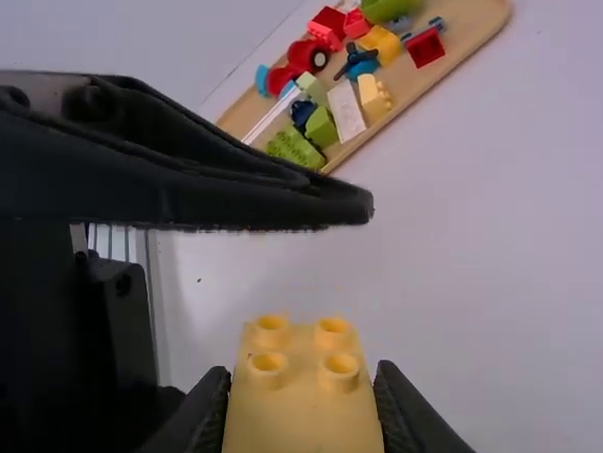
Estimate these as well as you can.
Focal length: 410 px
[request] camera to the yellow block located at (306, 419) distance pls
Use metres.
[reply] around 0.083 m
[request] What's the length of the vector from the yellow block located at (306, 419) to the point at (589, 113)? Use metres.
[reply] around 0.352 m
[request] At what distance from the camera does the point at (187, 415) appear? Use metres.
[reply] around 0.068 m
[request] Find the depth of the point at (294, 1). Use metres.
[reply] around 0.701 m
[request] Does the point at (264, 390) sit beyond the 0.046 m mark from the camera?
[reply] yes
[request] Give me the depth of the point at (434, 155). Use metres.
[reply] around 0.393 m
